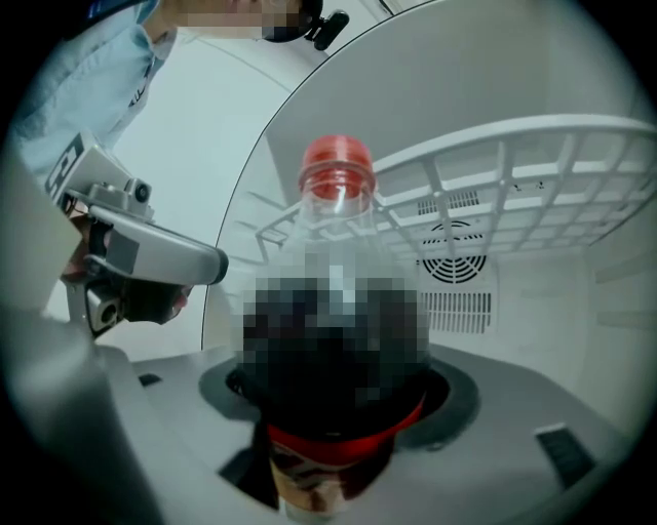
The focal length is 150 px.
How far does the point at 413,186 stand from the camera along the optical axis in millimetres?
226

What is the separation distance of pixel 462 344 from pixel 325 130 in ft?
1.06

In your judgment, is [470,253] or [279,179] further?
[279,179]

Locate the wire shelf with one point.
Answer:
(534, 163)

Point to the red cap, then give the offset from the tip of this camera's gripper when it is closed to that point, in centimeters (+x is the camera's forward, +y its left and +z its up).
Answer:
(337, 169), offset (-1.3, -1.0, 11.3)

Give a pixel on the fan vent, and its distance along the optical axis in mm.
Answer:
[452, 268], 159 mm

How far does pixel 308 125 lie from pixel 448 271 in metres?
0.26

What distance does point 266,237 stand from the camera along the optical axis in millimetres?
178

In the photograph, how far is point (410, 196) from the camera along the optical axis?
94mm

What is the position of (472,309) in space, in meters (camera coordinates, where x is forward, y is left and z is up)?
(0.142, -0.165, -0.059)

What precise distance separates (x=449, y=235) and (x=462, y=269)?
7.3cm

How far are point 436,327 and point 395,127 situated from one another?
261 millimetres

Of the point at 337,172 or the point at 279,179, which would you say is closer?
the point at 337,172

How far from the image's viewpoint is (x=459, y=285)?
0.15 m

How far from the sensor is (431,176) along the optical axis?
0.06m

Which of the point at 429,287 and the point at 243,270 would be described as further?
the point at 429,287

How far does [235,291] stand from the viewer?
15.0 cm

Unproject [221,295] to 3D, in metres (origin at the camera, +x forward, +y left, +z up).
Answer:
(0.140, 0.117, -0.038)

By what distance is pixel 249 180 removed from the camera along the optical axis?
0.17 metres

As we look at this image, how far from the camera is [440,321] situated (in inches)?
6.53
